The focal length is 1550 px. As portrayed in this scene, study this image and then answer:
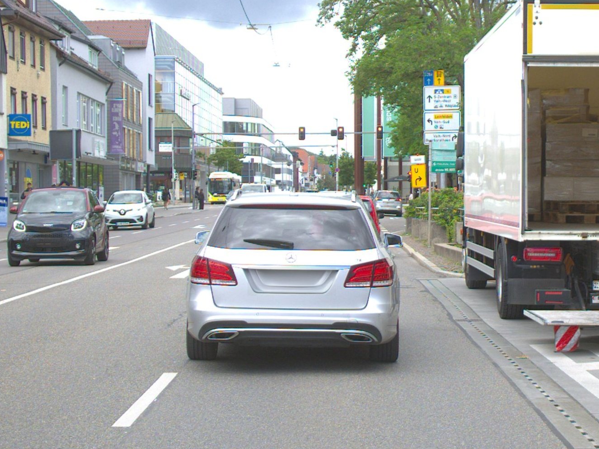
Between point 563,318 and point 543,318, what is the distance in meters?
0.48

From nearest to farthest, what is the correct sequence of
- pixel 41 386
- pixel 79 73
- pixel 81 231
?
pixel 41 386 → pixel 81 231 → pixel 79 73

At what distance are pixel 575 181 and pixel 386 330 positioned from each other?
8.85 m

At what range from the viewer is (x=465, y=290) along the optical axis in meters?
23.9

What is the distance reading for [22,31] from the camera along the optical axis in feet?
215

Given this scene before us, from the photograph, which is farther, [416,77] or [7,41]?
[416,77]

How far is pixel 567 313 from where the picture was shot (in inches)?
608

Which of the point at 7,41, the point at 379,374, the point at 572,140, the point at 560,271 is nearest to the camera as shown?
the point at 379,374

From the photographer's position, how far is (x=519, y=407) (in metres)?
11.0

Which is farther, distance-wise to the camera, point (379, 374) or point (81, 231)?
point (81, 231)

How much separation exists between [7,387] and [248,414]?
2.11m

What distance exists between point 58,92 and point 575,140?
54.8 meters

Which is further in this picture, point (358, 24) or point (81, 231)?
point (358, 24)

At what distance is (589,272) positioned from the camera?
1691 centimetres

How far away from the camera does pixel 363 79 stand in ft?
213

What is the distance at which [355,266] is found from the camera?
12268mm

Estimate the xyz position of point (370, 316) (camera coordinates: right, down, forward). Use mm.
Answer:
(564, 725, 12276)

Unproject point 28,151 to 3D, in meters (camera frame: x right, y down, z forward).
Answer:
(-11.34, -3.07, 65.51)

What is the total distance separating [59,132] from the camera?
2870 inches

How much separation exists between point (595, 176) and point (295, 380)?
29.9 ft

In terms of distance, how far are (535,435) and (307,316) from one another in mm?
2954

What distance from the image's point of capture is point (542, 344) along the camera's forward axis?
48.9 feet

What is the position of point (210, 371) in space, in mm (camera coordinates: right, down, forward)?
(-744, 1215, 12968)
